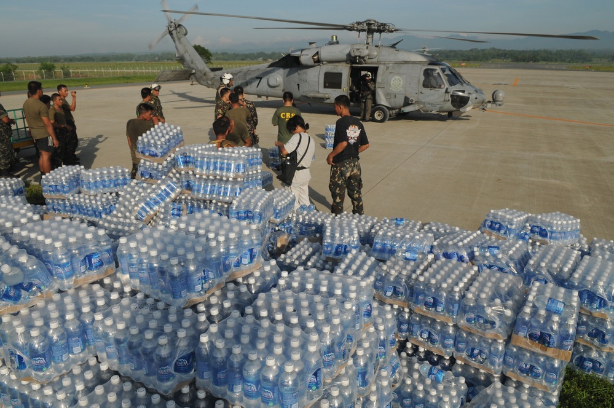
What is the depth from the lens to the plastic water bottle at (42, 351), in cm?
293.2
